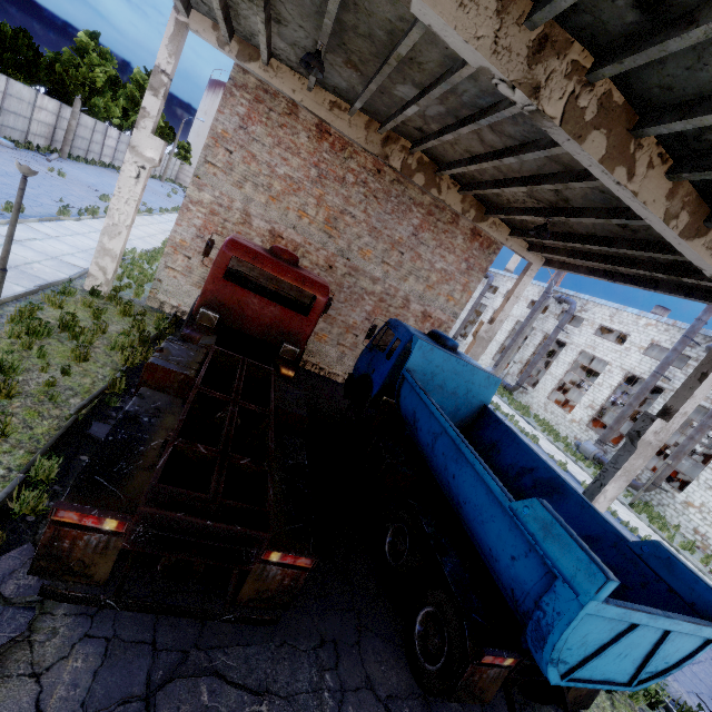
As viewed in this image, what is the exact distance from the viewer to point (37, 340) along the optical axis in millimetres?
7559

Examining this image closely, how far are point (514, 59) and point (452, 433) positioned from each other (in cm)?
543

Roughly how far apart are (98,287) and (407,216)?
10186 millimetres

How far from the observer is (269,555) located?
4.15 m

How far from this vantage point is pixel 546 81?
4.68 meters

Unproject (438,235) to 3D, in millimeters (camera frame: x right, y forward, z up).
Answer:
(3036, 13039, 4421)

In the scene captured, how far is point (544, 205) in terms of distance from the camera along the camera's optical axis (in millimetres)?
9594

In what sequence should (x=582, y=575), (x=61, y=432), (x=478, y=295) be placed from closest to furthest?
(x=582, y=575) → (x=61, y=432) → (x=478, y=295)

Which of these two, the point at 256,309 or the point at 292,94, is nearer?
the point at 256,309

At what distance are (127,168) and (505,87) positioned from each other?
387 inches

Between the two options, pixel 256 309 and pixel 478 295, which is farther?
pixel 478 295

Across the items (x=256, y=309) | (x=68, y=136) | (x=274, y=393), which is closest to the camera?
(x=274, y=393)

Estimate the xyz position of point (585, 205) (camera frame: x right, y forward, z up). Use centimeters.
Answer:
(537, 832, 352)

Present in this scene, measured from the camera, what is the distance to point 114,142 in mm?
37188

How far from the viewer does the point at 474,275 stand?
13.9 m

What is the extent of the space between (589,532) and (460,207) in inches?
394

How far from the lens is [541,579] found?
4160mm

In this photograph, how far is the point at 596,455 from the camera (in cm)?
2512

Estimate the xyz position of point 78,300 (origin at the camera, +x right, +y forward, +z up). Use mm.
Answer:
(-7712, 9891, 1530)

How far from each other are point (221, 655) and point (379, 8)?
9486mm

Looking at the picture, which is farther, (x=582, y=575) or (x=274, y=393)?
(x=274, y=393)

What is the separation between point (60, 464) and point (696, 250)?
35.9ft

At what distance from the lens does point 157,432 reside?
486cm
